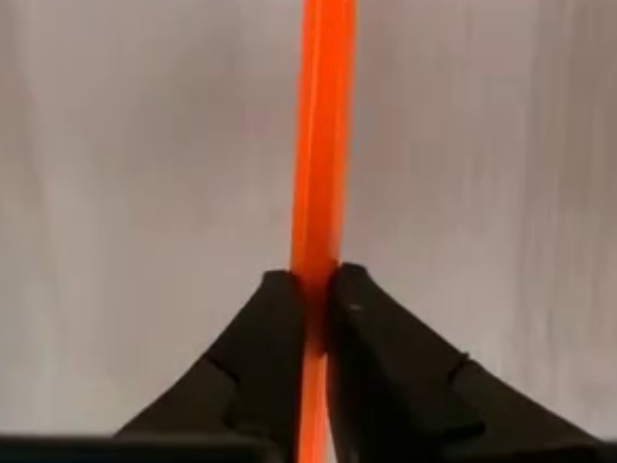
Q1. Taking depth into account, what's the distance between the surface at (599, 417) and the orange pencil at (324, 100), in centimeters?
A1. 8.9 cm.

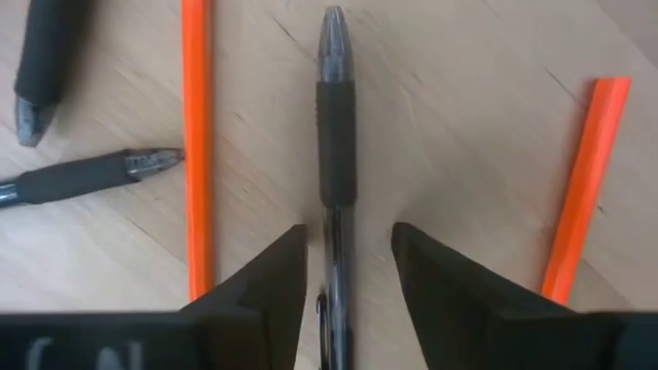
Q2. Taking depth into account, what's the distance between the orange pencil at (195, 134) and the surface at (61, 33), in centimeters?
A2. 4.1 cm.

